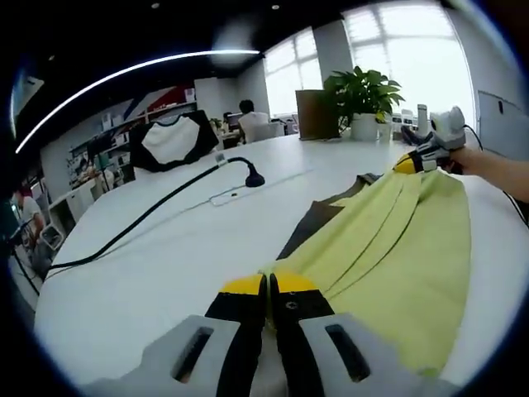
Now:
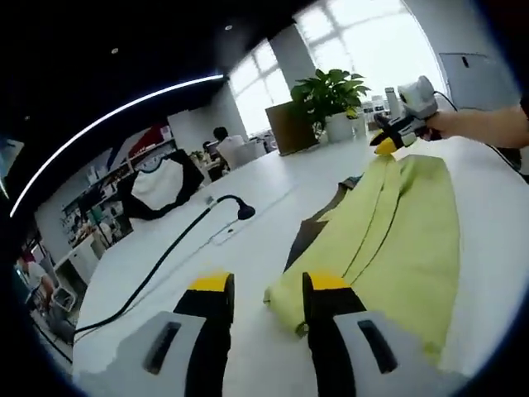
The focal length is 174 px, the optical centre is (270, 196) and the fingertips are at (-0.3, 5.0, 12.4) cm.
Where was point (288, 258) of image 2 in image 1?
[292, 236]
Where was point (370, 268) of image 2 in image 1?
[380, 266]
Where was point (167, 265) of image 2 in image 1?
[157, 215]
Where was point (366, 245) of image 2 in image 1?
[378, 241]
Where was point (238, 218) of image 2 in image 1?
[245, 185]
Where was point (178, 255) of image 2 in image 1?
[172, 208]
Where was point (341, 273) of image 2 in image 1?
[348, 264]
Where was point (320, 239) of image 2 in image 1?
[331, 225]
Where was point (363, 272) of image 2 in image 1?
[372, 269]
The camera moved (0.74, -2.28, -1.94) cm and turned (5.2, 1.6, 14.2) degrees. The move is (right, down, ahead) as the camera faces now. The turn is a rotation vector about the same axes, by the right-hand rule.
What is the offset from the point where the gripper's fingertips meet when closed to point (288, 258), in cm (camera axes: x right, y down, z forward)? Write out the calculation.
In image 1: (292, 236)
Lens distortion: too large to triangulate
Depth by eye ≈ 19.6 cm
Right of the camera ≈ 2.2 cm
Down from the camera ≈ 7.3 cm
Offset = (right, down, depth) − fingertips = (2.2, 7.3, 19.6) − (-0.3, 5.0, 12.4) = (2.5, 2.3, 7.2) cm
Between the fingers? no
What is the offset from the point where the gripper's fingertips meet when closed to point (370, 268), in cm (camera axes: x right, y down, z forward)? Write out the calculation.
In image 1: (380, 266)
Lens distortion: too large to triangulate
Depth by eye ≈ 13.1 cm
Right of the camera ≈ 9.3 cm
Down from the camera ≈ 6.6 cm
Offset = (right, down, depth) − fingertips = (9.3, 6.6, 13.1) − (-0.3, 5.0, 12.4) = (9.6, 1.6, 0.7) cm
Between the fingers? no
